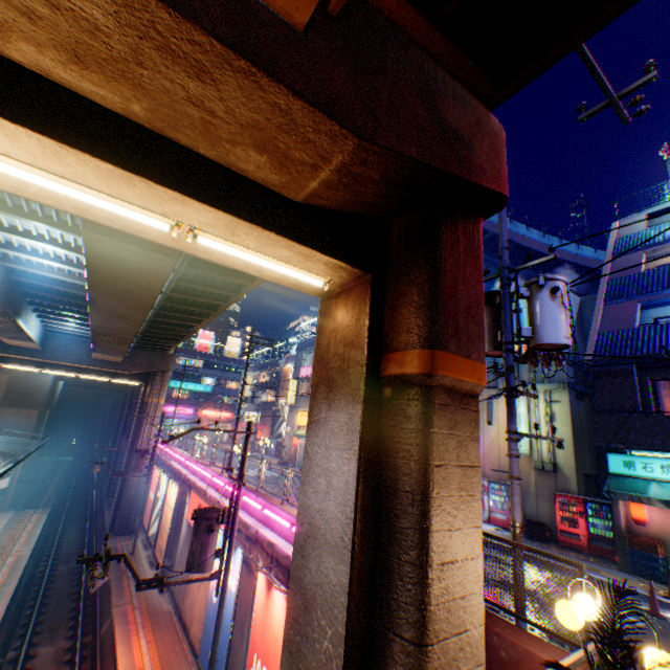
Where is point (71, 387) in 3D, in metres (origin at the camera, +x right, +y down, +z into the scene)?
(-58.26, 11.70, 74.12)

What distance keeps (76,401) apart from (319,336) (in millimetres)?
89808

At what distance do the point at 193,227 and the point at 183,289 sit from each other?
482 inches

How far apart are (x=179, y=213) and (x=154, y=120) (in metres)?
0.99

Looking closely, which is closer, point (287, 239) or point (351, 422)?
point (287, 239)

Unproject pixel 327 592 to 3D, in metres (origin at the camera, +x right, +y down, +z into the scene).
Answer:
(-0.11, 3.51, 4.57)

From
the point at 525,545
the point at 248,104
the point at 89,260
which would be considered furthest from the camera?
the point at 89,260

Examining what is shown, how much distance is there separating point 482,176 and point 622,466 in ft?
44.5

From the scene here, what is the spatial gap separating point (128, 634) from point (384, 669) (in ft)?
59.5

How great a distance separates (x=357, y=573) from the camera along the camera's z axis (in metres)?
4.38

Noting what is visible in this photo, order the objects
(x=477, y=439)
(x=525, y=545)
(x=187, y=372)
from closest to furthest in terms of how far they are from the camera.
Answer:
(x=477, y=439) → (x=525, y=545) → (x=187, y=372)

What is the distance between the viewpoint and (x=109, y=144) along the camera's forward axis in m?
3.56

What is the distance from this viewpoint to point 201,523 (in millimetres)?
10062

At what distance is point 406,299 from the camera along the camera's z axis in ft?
16.7

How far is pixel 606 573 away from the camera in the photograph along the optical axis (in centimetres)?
1156

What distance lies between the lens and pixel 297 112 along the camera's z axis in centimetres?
345

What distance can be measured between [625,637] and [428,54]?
1297 centimetres

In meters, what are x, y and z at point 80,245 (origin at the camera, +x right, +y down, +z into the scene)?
(-9.26, -3.25, 12.17)

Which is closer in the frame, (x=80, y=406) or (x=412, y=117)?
(x=412, y=117)

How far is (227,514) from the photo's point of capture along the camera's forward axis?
422 inches

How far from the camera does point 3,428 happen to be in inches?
1244

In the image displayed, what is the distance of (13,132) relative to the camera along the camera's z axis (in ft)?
10.6

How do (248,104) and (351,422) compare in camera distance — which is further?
(351,422)
